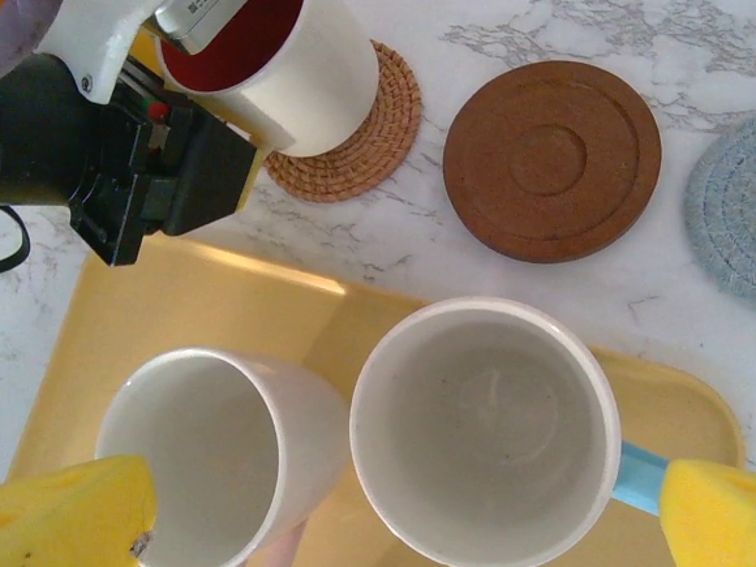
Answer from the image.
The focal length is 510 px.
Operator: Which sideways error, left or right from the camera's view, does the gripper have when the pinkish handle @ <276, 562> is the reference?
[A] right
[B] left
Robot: [A] right
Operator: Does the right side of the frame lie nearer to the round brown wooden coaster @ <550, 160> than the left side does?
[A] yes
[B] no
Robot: [A] yes
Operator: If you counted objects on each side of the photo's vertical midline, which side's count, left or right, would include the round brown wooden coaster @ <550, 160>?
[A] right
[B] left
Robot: [A] right
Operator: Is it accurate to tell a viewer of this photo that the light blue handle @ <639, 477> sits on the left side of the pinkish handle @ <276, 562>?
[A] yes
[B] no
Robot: [B] no
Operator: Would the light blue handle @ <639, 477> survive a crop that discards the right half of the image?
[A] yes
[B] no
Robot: [B] no
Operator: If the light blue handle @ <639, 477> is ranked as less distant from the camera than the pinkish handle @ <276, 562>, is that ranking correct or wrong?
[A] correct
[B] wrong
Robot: [A] correct
